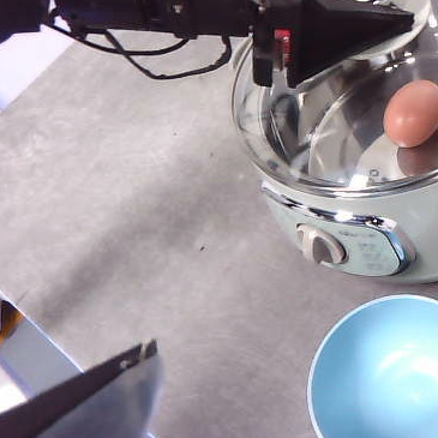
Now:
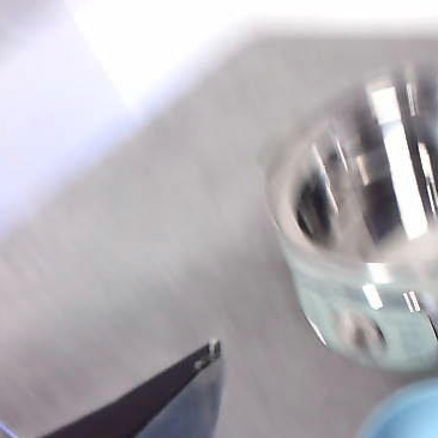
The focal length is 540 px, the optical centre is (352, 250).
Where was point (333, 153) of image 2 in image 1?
hidden
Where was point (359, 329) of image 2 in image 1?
[321, 242]
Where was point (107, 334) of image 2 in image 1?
[103, 223]
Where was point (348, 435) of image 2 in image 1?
[320, 333]
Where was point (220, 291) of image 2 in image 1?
[207, 182]
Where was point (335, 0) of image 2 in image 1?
out of view
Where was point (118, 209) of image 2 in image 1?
[109, 88]
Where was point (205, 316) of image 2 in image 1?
[193, 209]
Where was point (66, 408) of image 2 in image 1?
[70, 294]
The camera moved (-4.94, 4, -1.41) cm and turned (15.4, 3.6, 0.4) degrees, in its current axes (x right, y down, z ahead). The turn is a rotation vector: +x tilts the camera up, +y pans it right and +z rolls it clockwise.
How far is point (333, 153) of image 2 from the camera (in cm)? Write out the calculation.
Same point in image 1: hidden, so can't triangulate
Depth by eye ≈ 48.0 cm
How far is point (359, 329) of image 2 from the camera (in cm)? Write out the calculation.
Same point in image 1: (321, 242)
Lens distortion: small
Corrected for the turn = (321, 242) rotated by (-15.4, -3.6, -0.4) degrees = (285, 391)
Parallax in x = 285 − 359 = -74 px
Pixels from centre = 285 − 352 = -67 px
Depth = (focal length × move right − pixels from centre × move ahead) ÷ parallax = (540 × (-4.94) − (-67) × (-1.41)) ÷ (-74) = (-2667.6 − 94.47) ÷ (-74) = -2762.07 ÷ (-74) = 37.3 cm
